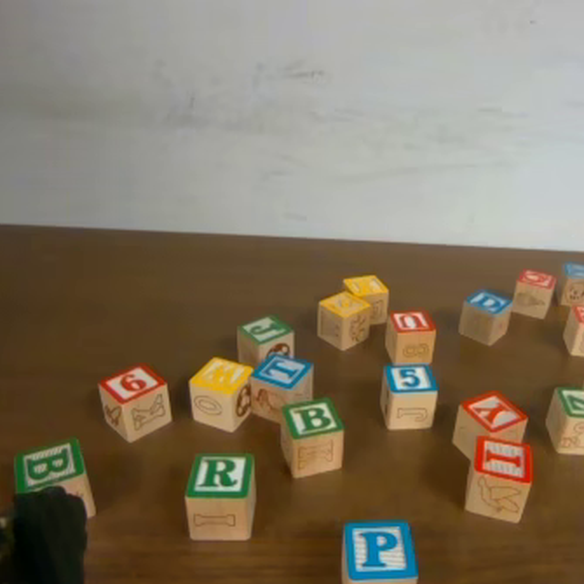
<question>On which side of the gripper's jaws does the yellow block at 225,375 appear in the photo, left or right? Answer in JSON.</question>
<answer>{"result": "left"}</answer>
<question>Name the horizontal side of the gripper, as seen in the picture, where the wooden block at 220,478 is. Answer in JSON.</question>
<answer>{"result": "left"}</answer>
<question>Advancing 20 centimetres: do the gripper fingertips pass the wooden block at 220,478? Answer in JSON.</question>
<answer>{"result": true}</answer>
